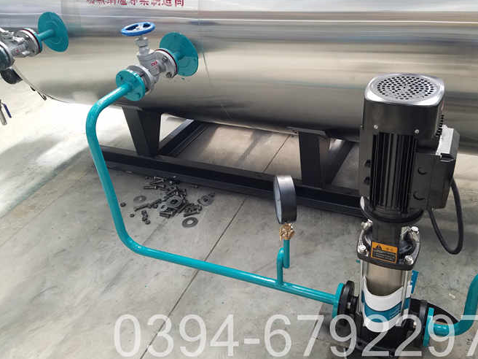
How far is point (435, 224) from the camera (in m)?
1.03
